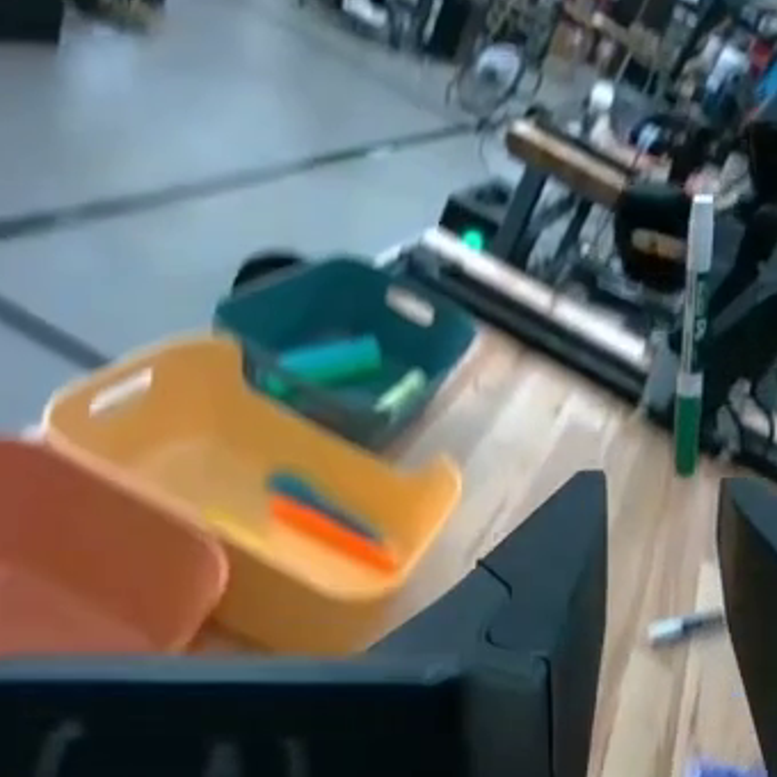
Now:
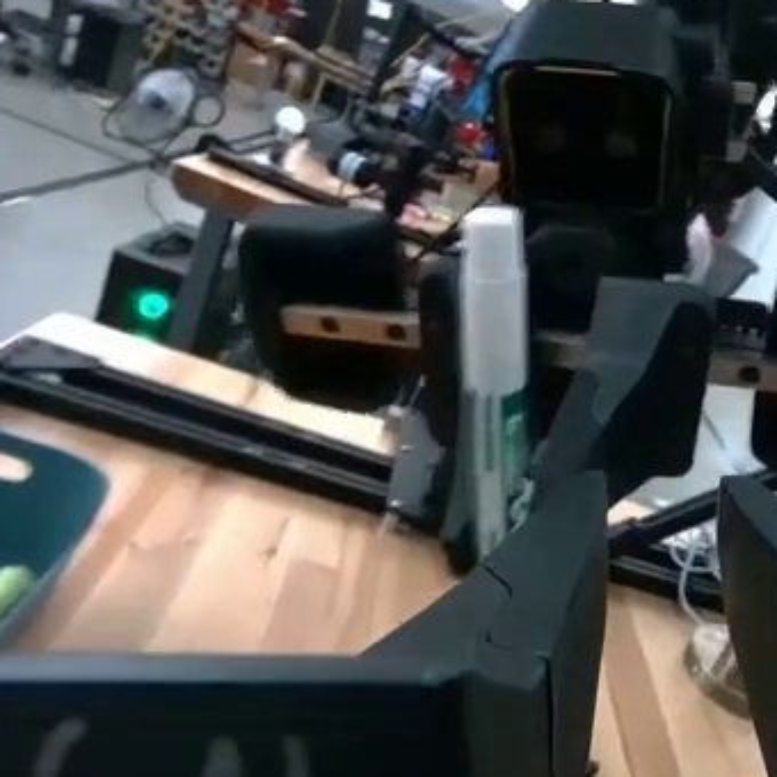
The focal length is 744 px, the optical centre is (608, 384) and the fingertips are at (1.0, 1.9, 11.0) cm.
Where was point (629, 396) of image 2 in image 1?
out of view
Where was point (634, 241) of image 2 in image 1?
out of view
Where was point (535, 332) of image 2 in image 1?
[748, 260]
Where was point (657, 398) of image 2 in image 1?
out of view
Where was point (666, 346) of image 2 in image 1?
out of view
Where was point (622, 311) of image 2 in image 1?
out of view
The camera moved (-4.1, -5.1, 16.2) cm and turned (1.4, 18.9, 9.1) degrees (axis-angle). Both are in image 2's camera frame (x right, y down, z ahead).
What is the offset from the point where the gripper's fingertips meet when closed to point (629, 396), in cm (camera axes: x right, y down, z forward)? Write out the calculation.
Same point in image 1: out of view, so can't triangulate
Estimated depth ≈ 17.6 cm
Right of the camera = (x - centre x) * depth / focal length = (629 - 608) * 17.6 / 744 = 0.5 cm
Down from the camera = (y - centre y) * depth / focal length = (396 - 384) * 17.6 / 744 = 0.3 cm
Offset = (right, down, depth) - fingertips = (0.5, 0.3, 17.6) - (1.0, 1.9, 11.0) = (-0.5, -1.6, 6.6) cm
Between the fingers? no
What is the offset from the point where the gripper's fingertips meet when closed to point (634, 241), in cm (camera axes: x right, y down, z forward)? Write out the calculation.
Same point in image 1: out of view, so can't triangulate
Estimated depth ≈ 21.5 cm
Right of the camera = (x - centre x) * depth / focal length = (634 - 608) * 21.5 / 744 = 0.8 cm
Down from the camera = (y - centre y) * depth / focal length = (241 - 384) * 21.5 / 744 = -4.1 cm
Offset = (right, down, depth) - fingertips = (0.8, -4.1, 21.5) - (1.0, 1.9, 11.0) = (-0.2, -6.0, 10.5) cm
Between the fingers? no
